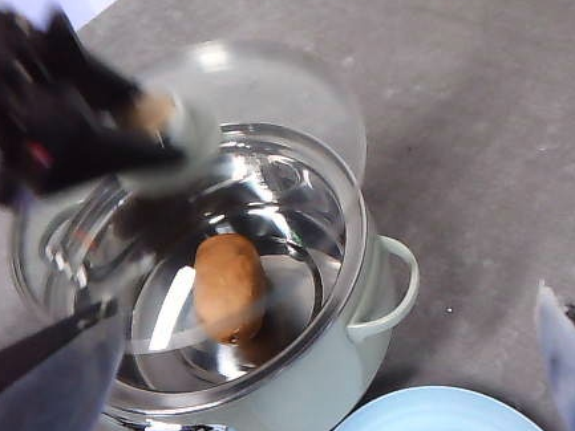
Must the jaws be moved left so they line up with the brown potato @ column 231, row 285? yes
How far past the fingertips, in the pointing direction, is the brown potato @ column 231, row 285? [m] 0.263 metres
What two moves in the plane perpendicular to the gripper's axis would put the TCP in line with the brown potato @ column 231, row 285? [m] left: 0.073 metres, down: 0.142 metres
